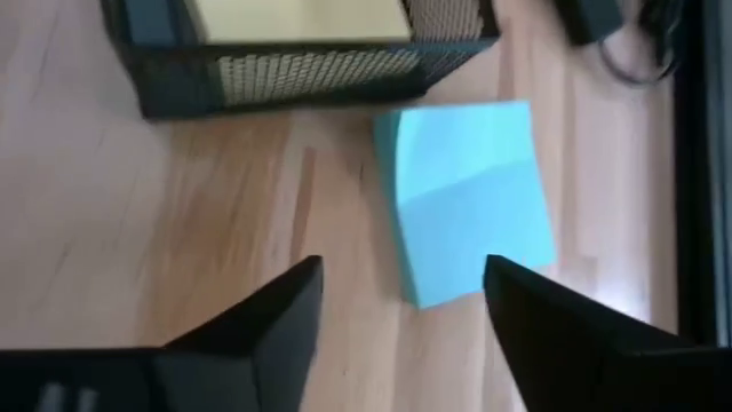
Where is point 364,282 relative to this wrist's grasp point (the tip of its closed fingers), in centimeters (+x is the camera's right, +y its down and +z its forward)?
(-1.4, 1.1, 3.7)

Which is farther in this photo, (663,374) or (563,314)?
(563,314)

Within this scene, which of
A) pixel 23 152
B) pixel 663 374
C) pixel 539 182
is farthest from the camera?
pixel 539 182

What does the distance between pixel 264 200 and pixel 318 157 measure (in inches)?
1.04

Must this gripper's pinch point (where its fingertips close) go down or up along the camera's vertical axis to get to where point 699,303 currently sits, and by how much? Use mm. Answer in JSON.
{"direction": "down", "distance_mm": 39}

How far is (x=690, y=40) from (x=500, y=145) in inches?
6.92

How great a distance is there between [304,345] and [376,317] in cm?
6.4

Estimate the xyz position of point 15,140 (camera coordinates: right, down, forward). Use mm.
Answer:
(-104, -20, 107)

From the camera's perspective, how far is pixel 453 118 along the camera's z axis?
0.153m

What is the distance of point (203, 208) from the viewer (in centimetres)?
12.5

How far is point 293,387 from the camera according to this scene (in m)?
0.079

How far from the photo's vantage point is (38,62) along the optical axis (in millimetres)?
110

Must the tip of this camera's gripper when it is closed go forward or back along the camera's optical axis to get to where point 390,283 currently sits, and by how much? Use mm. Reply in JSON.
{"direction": "forward", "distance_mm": 41}

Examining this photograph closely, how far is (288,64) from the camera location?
0.346 feet

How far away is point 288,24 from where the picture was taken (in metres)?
0.129

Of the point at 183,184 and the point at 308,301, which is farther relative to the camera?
the point at 183,184

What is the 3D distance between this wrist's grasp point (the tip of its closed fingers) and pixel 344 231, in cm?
4.2

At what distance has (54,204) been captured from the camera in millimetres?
109

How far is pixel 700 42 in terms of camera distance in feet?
0.752

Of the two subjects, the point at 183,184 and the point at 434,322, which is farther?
the point at 434,322

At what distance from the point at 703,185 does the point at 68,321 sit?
1.043ft

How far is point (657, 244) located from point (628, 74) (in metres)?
0.103

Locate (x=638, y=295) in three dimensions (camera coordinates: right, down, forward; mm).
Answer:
(153, 51, 210)

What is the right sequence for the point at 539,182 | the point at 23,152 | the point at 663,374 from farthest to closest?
the point at 539,182
the point at 23,152
the point at 663,374

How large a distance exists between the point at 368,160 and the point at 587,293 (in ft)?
0.455

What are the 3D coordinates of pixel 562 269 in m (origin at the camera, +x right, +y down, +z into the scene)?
(0.097, 0.032, 0.188)

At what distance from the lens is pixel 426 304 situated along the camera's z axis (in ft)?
0.493
